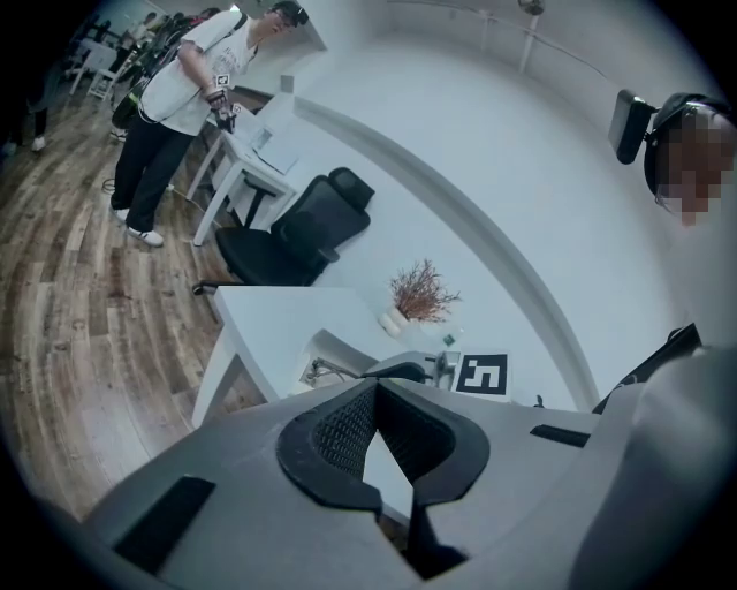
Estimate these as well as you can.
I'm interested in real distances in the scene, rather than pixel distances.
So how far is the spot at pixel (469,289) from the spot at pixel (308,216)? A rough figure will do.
45 in
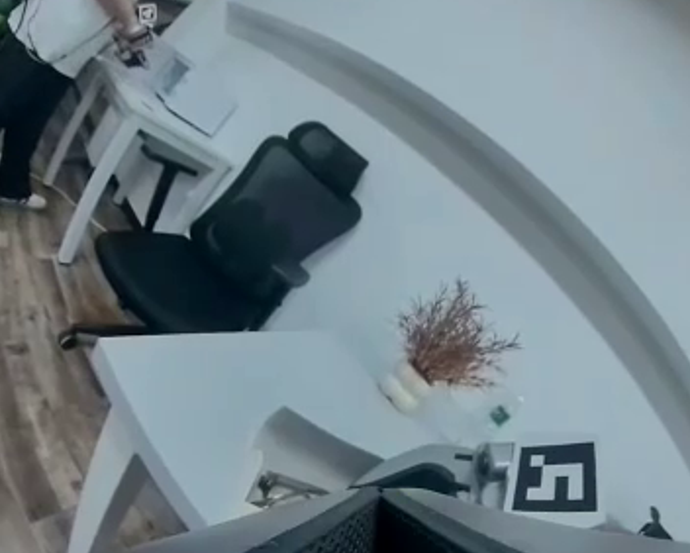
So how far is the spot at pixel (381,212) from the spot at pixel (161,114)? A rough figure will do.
40 in
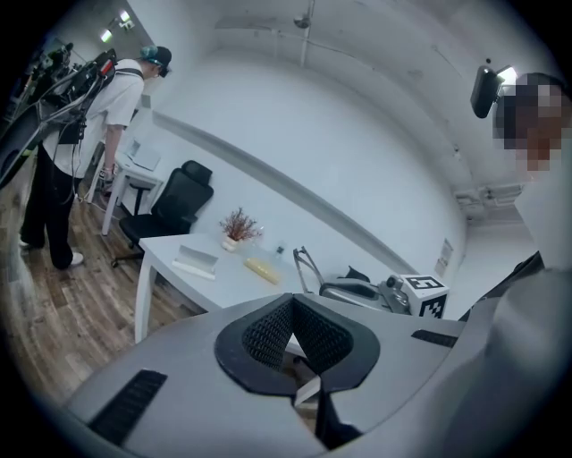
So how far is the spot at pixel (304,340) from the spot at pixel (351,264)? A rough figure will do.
60 in
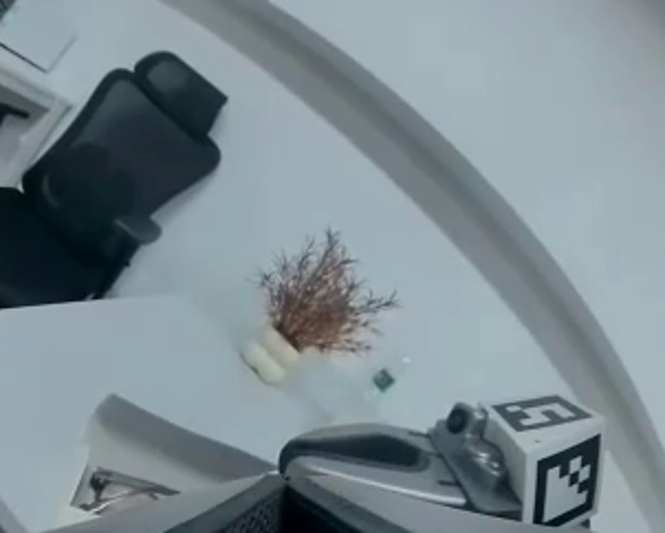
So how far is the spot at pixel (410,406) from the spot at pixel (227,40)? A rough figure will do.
58 in
